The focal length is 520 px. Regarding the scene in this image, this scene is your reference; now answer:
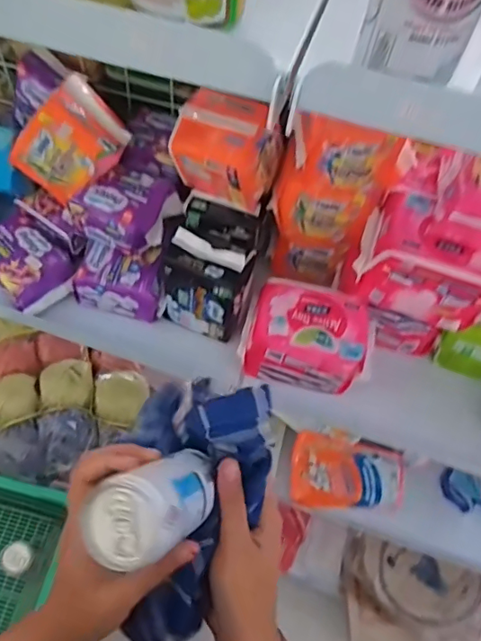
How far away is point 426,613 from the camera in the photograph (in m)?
1.047

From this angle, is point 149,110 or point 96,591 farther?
point 149,110

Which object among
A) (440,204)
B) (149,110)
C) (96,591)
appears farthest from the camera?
(149,110)

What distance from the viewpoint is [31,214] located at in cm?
66.4

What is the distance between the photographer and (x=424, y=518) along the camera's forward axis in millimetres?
1126

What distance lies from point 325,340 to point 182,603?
1.054 feet

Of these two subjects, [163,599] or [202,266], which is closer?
[163,599]

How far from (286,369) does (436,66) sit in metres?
0.375

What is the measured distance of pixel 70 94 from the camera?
57.5 centimetres

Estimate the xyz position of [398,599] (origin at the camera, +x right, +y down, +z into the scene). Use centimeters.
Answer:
(32.5, 57.6, 106.6)

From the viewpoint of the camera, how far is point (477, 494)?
2.938ft

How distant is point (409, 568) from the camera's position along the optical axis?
1.114m

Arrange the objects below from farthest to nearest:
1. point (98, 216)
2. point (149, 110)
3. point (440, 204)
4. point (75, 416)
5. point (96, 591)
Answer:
point (75, 416), point (149, 110), point (98, 216), point (440, 204), point (96, 591)

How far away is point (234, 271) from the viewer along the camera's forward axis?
0.569 metres

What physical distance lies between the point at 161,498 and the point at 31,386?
637 millimetres

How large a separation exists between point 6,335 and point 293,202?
58.0cm

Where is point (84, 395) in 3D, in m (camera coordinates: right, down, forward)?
(-0.260, 0.125, 0.849)

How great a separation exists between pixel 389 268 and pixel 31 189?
0.446 metres

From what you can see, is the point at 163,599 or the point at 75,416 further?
the point at 75,416

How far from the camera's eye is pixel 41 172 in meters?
0.620

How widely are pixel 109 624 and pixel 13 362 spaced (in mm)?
632

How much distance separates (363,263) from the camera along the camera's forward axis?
0.572 meters

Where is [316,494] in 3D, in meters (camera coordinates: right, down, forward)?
(0.136, 0.315, 0.932)
